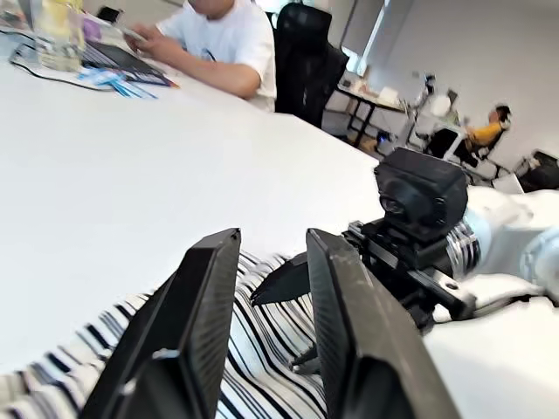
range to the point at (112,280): 8.1 in
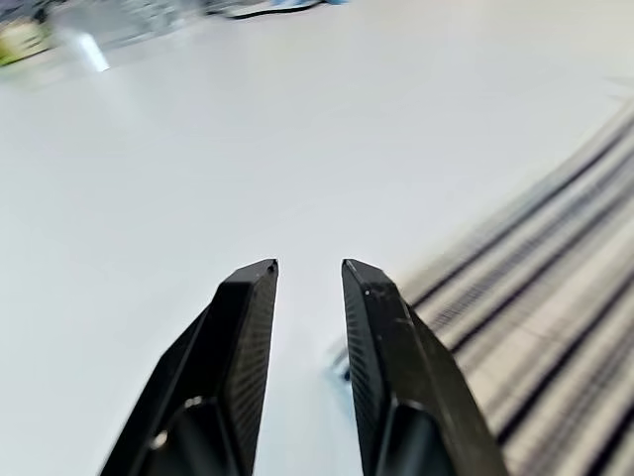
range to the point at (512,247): 5.4 in
